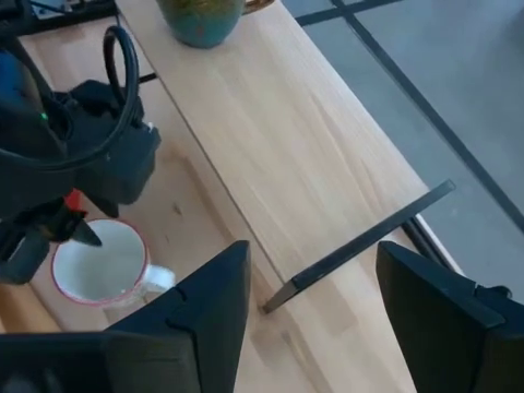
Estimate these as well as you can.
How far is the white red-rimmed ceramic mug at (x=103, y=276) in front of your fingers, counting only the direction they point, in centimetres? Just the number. 20.0
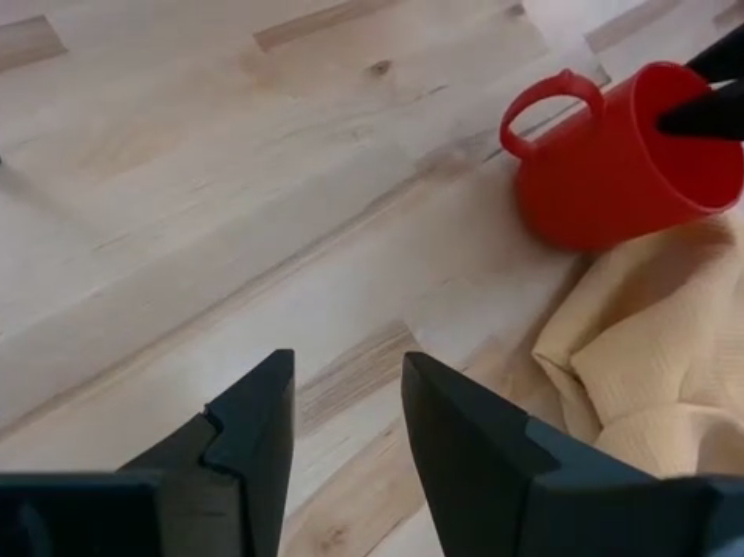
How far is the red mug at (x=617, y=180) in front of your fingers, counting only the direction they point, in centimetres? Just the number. 18.1
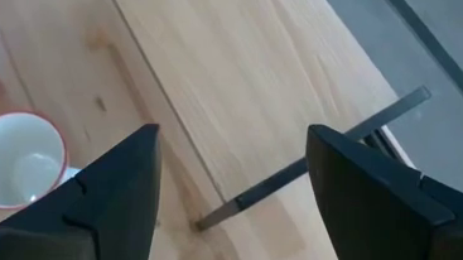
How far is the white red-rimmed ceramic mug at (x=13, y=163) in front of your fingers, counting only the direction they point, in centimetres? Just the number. 26.5
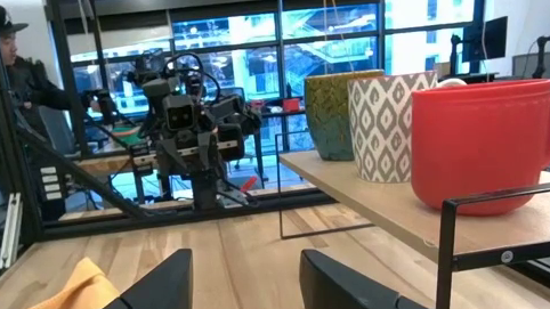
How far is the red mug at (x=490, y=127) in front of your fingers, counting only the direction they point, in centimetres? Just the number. 14.4
